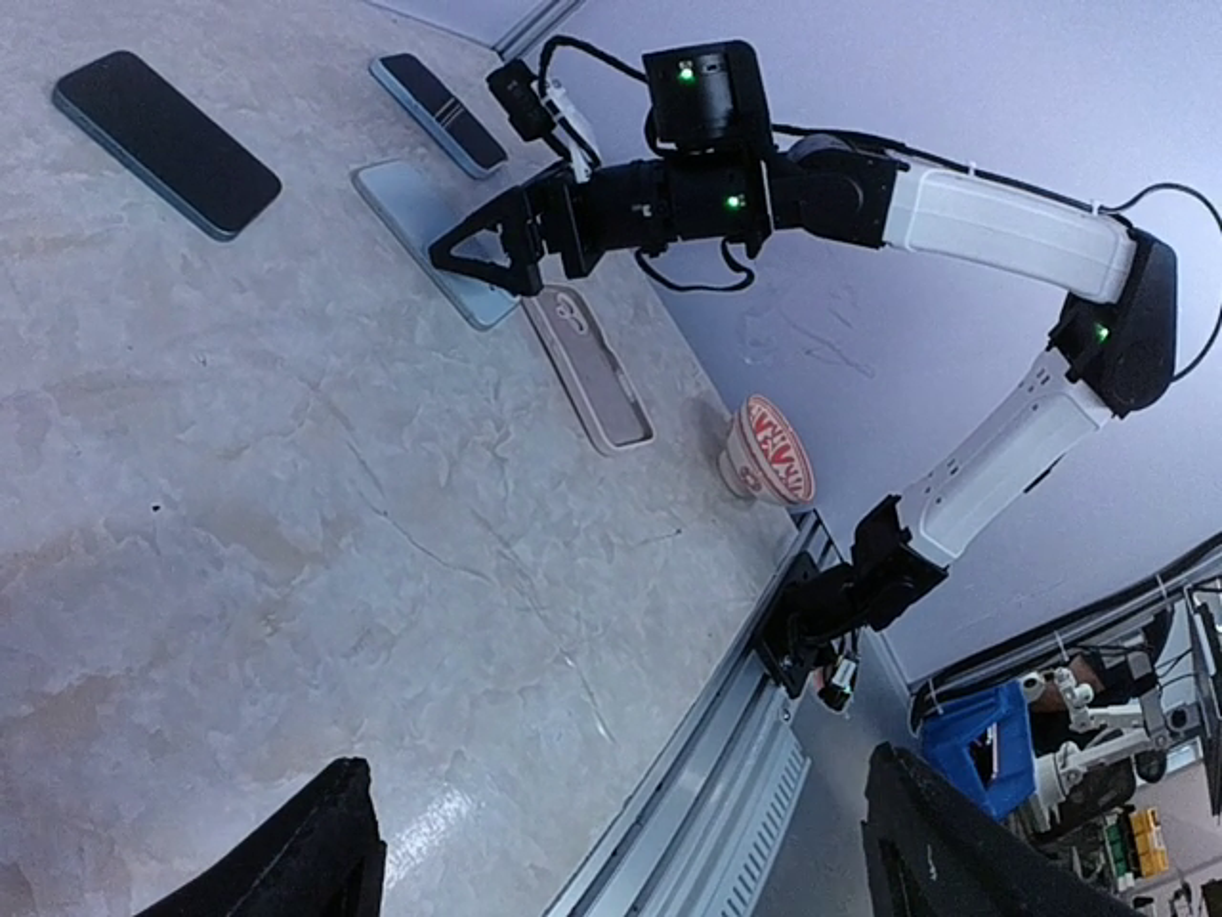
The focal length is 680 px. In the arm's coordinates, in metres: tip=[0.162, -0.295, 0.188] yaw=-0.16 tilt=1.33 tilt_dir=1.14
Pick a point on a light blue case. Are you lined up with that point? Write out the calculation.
Light blue case: pixel (401, 195)
Where the gripper would land, going straight down: (235, 851)
Offset right in the picture ≈ -0.036 m (measured in the arm's xy plane; from this camera angle, the point appears right of the landing spot)
Offset up in the picture ≈ 0.407 m
Picture right, in the arm's axes = (cos(yaw), sin(yaw)) = (cos(-0.16), sin(-0.16)) = (0.987, -0.159)
Picture up, in the arm's axes = (-sin(yaw), cos(yaw)) = (0.159, 0.987)
Move = offset right × picture right + offset up × picture up = -0.036 × (0.987, -0.159) + 0.407 × (0.159, 0.987) = (0.029, 0.407) m
New position = tip + move = (0.162, -0.295) + (0.029, 0.407) = (0.191, 0.112) m
Distance to move = √(0.029² + 0.407²) = 0.408 m
Lined up (within 0.02 m)? 0.408 ≥ 0.02, so no
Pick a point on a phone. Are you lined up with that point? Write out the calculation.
Phone: pixel (117, 96)
Where the gripper would land, going straight down: (235, 851)
Offset right in the picture ≈ -0.220 m
Offset up in the picture ≈ 0.300 m
Picture right, in the arm's axes = (cos(yaw), sin(yaw)) = (cos(-0.16), sin(-0.16)) = (0.987, -0.159)
Picture up, in the arm's axes = (-sin(yaw), cos(yaw)) = (0.159, 0.987)
Move = offset right × picture right + offset up × picture up = -0.220 × (0.987, -0.159) + 0.300 × (0.159, 0.987) = (-0.169, 0.331) m
New position = tip + move = (0.162, -0.295) + (-0.169, 0.331) = (-0.007, 0.036) m
Distance to move = √((-0.169)² + 0.331²) = 0.372 m
Lined up (within 0.02 m)? 0.372 ≥ 0.02, so no
